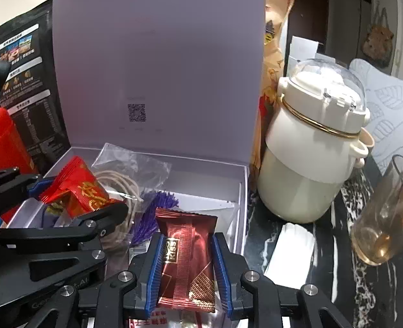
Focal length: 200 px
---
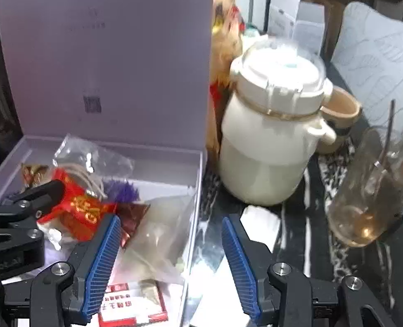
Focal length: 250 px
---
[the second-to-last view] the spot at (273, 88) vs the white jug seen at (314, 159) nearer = white jug seen at (314, 159)
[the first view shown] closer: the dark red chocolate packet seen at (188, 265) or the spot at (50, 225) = dark red chocolate packet seen at (188, 265)
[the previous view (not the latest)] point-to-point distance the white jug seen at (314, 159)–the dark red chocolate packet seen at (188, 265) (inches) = 4.9
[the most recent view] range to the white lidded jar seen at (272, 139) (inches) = 8.0
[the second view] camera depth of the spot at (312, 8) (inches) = 19.2
